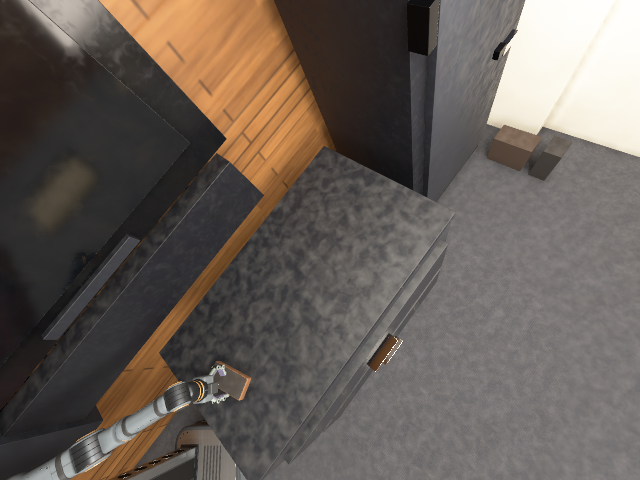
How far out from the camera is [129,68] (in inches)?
27.29

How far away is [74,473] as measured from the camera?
83.2cm

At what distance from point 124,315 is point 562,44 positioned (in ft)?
7.658

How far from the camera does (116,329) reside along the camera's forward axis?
3.570 ft

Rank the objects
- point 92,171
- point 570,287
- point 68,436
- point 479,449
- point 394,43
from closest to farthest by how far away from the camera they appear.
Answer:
point 92,171 → point 394,43 → point 68,436 → point 479,449 → point 570,287

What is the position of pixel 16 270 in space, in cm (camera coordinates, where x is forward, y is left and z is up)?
(70.5, 75.5, -7.6)

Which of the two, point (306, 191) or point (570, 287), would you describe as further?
point (570, 287)

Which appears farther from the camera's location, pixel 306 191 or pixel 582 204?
pixel 582 204

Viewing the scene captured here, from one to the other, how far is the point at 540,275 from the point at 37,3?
2.272 metres

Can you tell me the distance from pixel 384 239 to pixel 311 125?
0.839 m

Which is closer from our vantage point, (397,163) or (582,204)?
(397,163)

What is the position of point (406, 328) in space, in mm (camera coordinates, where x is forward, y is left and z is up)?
(1812, -553, -566)

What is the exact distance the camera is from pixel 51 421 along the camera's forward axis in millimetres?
1089

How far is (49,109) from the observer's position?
23.54 inches

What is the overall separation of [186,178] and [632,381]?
2.259 metres

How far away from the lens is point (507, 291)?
1.708m

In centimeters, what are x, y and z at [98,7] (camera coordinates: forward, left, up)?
(60.1, 47.0, 49.3)

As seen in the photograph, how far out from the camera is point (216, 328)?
46.08 inches

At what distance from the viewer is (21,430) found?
1012mm

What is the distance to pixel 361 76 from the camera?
98.0 cm

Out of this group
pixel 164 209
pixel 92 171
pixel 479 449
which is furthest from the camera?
pixel 479 449

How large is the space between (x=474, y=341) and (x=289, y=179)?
1.451m

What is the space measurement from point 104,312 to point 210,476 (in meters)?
1.288
